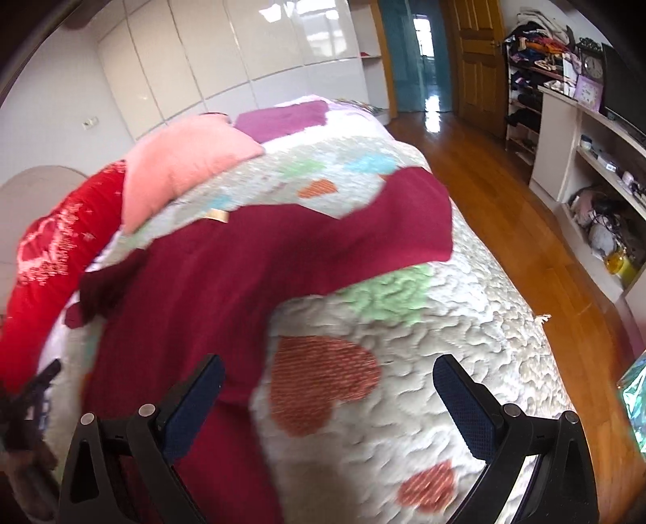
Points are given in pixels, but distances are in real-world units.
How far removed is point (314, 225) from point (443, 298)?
6.80 inches

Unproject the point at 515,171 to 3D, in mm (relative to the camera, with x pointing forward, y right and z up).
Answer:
(1258, 1377, 830)

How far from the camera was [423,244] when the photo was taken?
9.19 inches

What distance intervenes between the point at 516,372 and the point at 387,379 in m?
0.123

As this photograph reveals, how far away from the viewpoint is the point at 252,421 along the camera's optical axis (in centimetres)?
17.8

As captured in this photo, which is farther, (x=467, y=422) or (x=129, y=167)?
(x=129, y=167)

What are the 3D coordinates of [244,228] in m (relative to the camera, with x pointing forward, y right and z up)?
(0.340, -0.114, 0.083)

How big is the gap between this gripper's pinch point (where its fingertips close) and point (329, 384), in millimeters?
73

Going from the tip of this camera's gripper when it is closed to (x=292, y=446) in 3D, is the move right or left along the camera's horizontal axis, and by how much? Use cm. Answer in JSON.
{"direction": "left", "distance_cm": 2.5}

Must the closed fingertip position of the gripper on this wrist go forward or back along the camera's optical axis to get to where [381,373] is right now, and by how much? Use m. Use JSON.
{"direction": "forward", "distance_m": 0.056}

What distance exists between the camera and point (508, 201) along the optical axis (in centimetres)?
107.3

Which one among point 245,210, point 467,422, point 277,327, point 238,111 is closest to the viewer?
point 467,422

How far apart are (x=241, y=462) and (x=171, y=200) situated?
611mm

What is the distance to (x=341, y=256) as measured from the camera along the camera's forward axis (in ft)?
0.816

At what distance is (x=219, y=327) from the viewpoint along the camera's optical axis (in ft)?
0.762

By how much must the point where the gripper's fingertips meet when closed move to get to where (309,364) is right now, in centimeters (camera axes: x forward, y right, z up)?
(7.4, -1.4, -3.0)

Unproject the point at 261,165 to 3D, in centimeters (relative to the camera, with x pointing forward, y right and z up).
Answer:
(51.7, -14.6, 28.0)

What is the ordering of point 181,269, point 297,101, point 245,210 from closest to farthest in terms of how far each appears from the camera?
1. point 181,269
2. point 245,210
3. point 297,101

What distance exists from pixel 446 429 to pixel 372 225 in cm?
21.6

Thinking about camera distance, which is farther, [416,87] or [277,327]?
[416,87]

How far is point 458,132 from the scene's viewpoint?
178.9 centimetres

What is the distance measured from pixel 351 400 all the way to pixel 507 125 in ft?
7.494

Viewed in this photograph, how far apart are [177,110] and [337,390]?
2.374 metres

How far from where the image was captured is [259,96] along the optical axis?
1.474 m

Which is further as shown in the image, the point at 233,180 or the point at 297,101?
the point at 297,101

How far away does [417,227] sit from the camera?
0.248m

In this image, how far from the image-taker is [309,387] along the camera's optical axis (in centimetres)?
19.0
